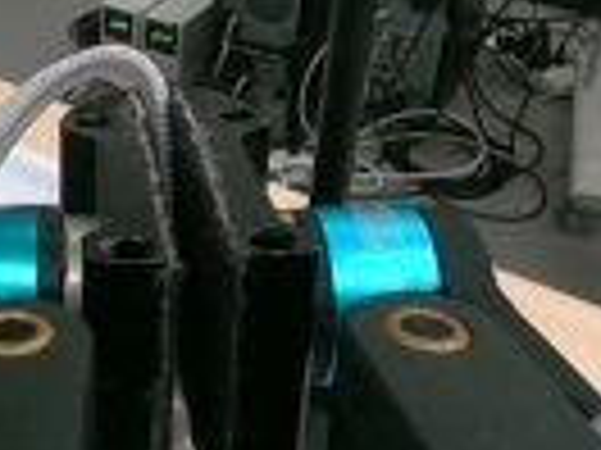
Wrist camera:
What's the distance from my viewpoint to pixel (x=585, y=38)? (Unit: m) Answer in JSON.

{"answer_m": 2.10}

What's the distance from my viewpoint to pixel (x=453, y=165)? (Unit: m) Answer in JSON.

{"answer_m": 1.73}

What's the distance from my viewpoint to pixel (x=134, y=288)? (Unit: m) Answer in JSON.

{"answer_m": 0.08}

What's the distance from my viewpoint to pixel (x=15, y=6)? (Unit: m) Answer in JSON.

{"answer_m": 2.07}

